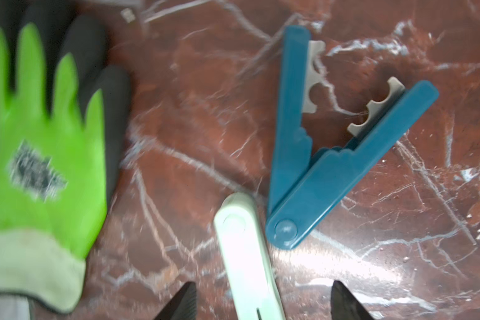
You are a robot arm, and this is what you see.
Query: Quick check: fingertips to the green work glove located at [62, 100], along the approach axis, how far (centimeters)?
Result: 9.0
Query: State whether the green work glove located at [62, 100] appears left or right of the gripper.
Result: left
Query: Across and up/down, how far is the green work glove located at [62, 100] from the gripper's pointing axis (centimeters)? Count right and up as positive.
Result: -14.0, 6.6
